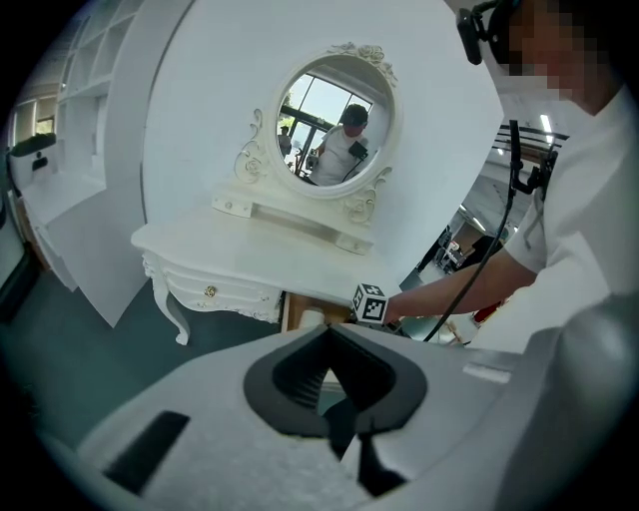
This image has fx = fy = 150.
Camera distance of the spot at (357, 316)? 33.2 cm.
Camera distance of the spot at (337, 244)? 69.4 cm.
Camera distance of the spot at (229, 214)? 55.2 cm.
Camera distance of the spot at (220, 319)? 90.9 cm.
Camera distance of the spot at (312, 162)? 61.2 cm.
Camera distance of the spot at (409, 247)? 91.9 cm.
